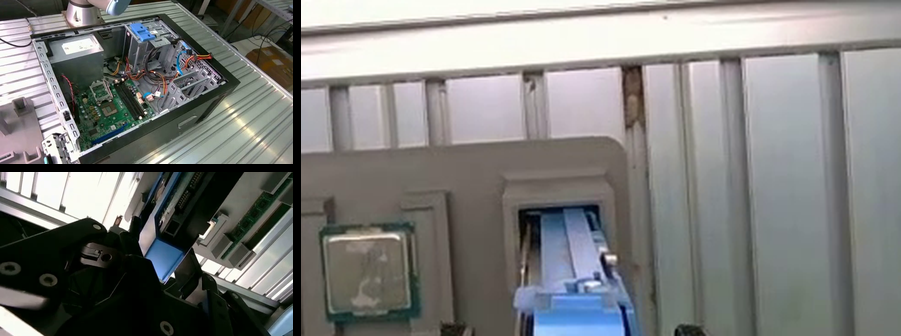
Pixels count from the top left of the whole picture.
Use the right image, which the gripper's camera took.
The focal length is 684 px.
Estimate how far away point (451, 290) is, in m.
0.265
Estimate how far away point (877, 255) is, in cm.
27.7
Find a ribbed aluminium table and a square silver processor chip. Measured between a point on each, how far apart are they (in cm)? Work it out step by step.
Ribbed aluminium table: pixel (849, 183), depth ≈ 27.6 cm
Square silver processor chip: pixel (370, 272), depth ≈ 26.1 cm
Offset in the image plane ≈ 19.4 cm
Depth offset = 27.6 − 26.1 = 1.5 cm
Straight-line distance = √(offset in the image plane² + depth offset²) = √(19.4² + 1.5²) = 19.5 cm
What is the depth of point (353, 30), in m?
0.279
